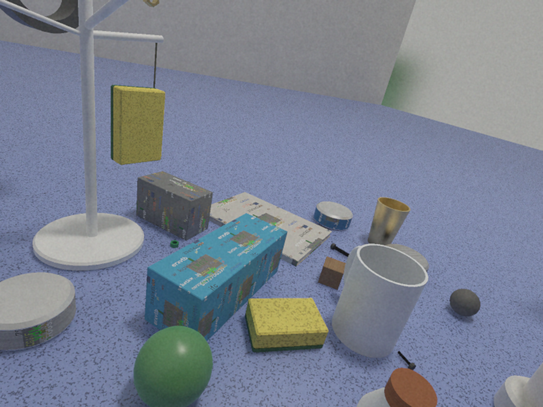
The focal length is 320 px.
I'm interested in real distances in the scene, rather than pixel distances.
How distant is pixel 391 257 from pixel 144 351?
1.044 ft

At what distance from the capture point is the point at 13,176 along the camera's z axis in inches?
24.74

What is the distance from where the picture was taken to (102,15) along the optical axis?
34.1 centimetres

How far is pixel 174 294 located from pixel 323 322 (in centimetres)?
18.3

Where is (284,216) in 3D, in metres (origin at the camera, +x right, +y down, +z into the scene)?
(0.029, 0.029, 0.685)

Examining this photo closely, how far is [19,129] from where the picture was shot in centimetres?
87.0

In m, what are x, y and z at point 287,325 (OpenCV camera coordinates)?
(0.019, 0.145, 0.375)

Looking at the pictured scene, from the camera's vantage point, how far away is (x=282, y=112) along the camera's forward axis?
218.1 cm

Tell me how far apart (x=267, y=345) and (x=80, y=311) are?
222 millimetres

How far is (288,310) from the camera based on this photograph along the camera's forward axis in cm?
39.9

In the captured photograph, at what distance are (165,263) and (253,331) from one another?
0.421 feet

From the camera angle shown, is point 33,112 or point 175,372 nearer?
point 175,372

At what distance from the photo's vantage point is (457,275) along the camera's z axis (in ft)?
2.073

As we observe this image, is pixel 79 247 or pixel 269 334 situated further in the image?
pixel 79 247

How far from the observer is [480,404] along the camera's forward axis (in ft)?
1.205

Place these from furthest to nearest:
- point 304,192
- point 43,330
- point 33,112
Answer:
point 33,112
point 304,192
point 43,330

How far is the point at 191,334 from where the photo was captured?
29.1cm

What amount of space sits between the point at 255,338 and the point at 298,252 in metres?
0.227

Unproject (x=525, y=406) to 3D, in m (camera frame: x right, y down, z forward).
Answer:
(0.268, 0.214, 0.335)

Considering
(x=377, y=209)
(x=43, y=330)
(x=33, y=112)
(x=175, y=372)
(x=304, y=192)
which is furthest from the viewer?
(x=33, y=112)

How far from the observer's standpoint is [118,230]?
50.8 centimetres

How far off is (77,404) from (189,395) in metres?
0.105
